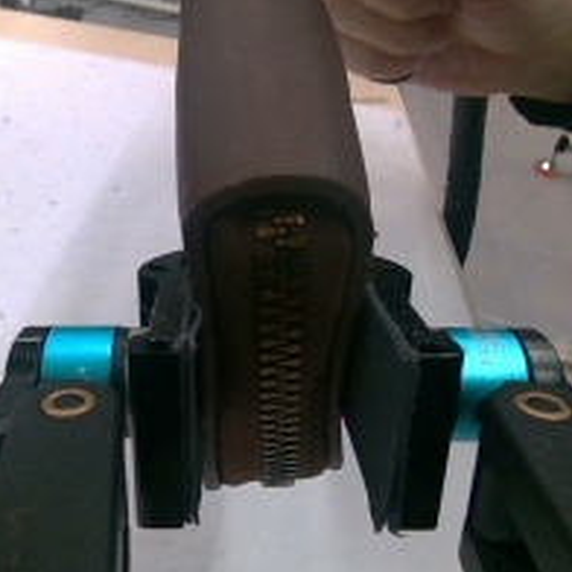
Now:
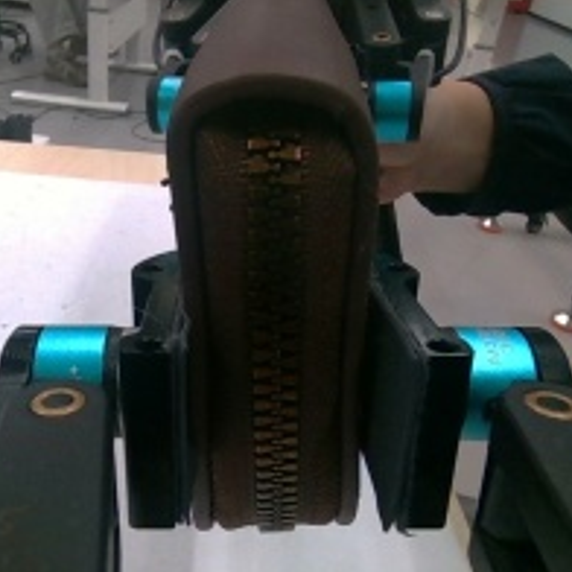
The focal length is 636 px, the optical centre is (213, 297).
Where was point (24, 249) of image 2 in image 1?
[76, 127]
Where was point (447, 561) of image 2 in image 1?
hidden
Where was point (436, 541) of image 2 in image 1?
hidden
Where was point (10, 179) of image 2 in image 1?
[63, 55]
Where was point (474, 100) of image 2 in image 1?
out of view
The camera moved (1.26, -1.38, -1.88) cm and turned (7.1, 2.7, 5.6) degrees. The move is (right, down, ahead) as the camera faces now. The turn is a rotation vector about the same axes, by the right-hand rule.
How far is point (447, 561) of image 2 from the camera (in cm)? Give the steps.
Match in image 1: hidden, so can't triangulate
Depth ≈ 22.4 cm
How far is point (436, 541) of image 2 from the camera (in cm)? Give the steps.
Match in image 1: hidden, so can't triangulate
Depth ≈ 23.1 cm
